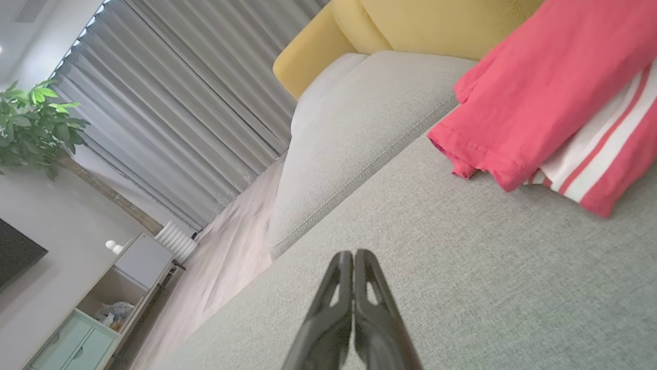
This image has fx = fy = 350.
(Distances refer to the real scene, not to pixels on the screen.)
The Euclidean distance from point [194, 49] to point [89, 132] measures 139 cm.
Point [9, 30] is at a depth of 310 cm.
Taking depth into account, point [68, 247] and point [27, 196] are 52 cm apart.
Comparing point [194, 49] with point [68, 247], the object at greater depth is point [194, 49].
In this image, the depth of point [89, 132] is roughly 371 cm.
